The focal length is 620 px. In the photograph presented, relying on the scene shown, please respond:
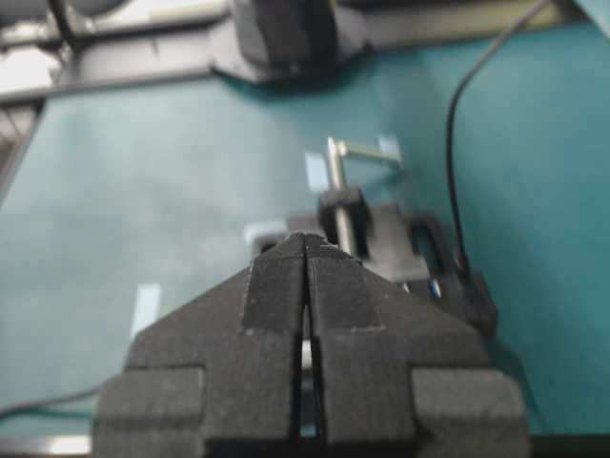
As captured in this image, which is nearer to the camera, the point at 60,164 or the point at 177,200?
the point at 177,200

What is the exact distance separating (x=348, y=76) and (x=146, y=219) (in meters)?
0.303

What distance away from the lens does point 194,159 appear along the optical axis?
635 mm

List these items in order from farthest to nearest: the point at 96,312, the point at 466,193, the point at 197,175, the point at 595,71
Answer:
1. the point at 595,71
2. the point at 197,175
3. the point at 466,193
4. the point at 96,312

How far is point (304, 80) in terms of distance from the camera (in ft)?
2.376

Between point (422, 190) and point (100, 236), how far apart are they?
29.8 centimetres

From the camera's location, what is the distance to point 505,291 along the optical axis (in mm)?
477

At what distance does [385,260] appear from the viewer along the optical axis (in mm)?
473

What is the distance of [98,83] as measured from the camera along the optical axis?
2.449 ft

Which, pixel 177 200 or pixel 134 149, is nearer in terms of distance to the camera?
pixel 177 200

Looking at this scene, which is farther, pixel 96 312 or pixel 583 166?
pixel 583 166

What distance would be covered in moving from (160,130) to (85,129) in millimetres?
89

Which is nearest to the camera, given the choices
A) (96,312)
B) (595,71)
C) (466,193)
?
(96,312)

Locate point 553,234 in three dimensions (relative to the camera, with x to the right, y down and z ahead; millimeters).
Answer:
(209, -3, 516)

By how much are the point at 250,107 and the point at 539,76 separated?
0.325 meters

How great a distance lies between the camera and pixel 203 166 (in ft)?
2.052

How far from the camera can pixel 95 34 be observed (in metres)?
0.815

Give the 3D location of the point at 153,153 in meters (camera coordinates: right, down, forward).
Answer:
(-0.155, -0.089, 0.650)

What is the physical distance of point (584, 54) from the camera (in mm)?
713

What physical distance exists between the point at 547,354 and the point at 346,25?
0.492m

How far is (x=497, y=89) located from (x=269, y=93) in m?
0.254

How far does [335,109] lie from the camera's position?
68.0 centimetres

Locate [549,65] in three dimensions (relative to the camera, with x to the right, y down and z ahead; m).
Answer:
(0.282, -0.196, 0.705)
